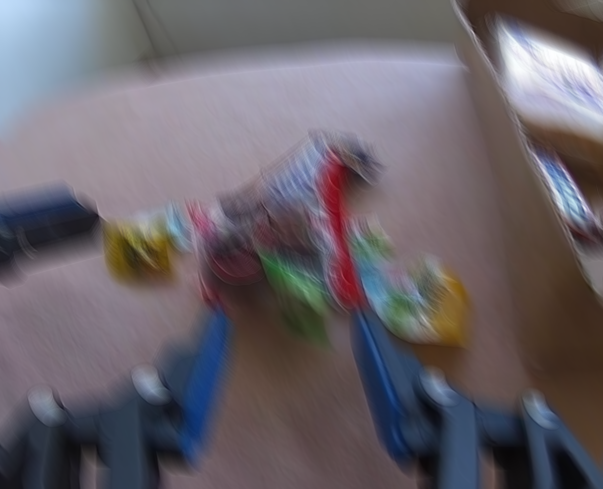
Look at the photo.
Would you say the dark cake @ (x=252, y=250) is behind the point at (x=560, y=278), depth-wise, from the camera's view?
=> yes
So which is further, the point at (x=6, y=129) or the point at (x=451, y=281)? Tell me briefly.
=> The point at (x=6, y=129) is farther.
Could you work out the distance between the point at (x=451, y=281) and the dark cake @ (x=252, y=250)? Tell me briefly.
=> About 3.2 in apart.
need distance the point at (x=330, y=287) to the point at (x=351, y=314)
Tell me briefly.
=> Straight line: 1.1 in.
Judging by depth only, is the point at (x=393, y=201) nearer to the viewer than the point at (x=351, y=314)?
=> no
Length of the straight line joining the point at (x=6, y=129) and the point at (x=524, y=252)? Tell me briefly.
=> approx 26.8 in
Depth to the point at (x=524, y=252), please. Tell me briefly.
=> The point at (x=524, y=252) sits about 4.7 in away.
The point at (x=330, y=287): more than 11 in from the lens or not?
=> no
